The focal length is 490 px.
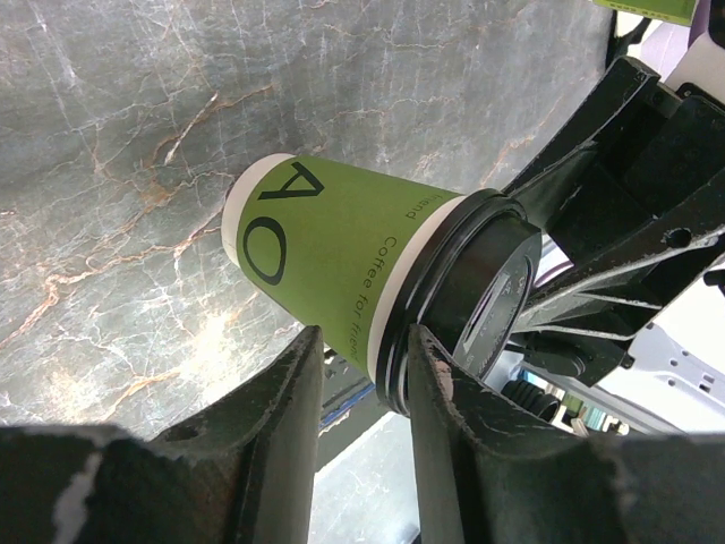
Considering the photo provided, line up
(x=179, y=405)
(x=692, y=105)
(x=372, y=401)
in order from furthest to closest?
(x=372, y=401), (x=179, y=405), (x=692, y=105)

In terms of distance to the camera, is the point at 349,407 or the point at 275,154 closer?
the point at 275,154

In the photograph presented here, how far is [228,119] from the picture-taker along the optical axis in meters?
0.198

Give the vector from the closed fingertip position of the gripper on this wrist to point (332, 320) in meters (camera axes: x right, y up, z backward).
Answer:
(-0.010, 0.002, -0.021)

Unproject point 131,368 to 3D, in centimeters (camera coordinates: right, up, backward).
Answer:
(-9.9, -4.2, -21.1)

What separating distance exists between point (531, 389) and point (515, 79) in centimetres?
56.6

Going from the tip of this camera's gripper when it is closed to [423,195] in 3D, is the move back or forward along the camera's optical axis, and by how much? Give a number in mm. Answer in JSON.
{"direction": "forward", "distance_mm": 20}

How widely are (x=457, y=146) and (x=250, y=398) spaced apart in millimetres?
306

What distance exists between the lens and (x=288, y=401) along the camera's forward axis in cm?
8.8

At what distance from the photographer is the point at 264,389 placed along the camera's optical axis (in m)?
0.095

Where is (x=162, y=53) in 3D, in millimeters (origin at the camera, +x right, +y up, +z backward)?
(-68, 74, -167)

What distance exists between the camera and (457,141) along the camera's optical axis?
0.355 metres

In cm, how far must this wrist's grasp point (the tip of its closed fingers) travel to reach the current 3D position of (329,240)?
3.9

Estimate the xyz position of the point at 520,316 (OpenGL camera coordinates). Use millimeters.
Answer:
(66, -19, -205)

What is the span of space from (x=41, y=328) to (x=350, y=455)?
12.19 inches

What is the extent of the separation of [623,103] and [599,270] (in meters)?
0.081

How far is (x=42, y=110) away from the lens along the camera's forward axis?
0.146 meters

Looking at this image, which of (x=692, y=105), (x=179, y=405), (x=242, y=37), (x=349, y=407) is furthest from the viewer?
(x=349, y=407)

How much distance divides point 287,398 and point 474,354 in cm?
9.8

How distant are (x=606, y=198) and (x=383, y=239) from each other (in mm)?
150

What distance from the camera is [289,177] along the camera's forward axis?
197 mm

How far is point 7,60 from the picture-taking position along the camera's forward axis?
13.5 cm

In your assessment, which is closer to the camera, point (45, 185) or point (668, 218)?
point (45, 185)

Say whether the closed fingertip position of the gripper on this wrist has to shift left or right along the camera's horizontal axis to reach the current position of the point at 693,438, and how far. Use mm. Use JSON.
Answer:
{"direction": "right", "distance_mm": 23}

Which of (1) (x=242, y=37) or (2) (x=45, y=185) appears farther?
(1) (x=242, y=37)

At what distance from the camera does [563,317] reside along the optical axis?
226mm

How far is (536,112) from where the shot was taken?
452 millimetres
